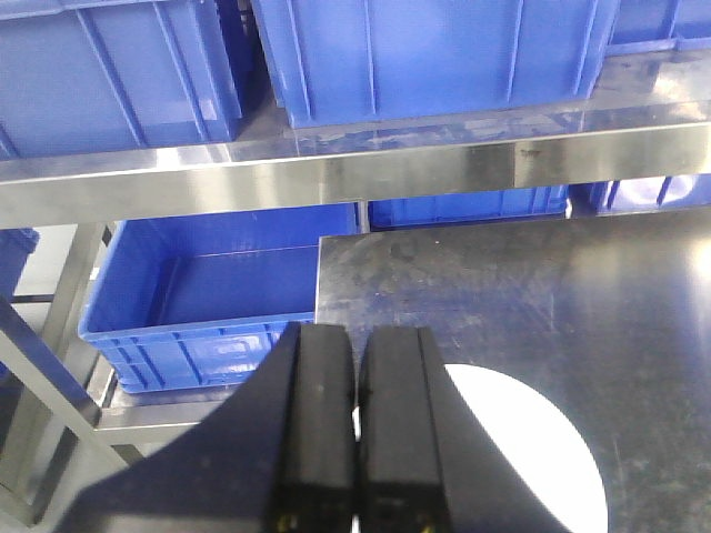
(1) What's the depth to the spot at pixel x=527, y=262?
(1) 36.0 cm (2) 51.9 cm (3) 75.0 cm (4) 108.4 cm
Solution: 2
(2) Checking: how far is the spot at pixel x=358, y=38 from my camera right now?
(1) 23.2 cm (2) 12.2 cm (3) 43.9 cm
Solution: 3
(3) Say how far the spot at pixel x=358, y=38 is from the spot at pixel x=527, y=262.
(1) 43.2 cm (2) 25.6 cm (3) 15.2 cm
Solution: 2
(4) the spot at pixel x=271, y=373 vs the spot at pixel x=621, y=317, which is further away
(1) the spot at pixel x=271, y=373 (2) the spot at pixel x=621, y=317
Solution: 2
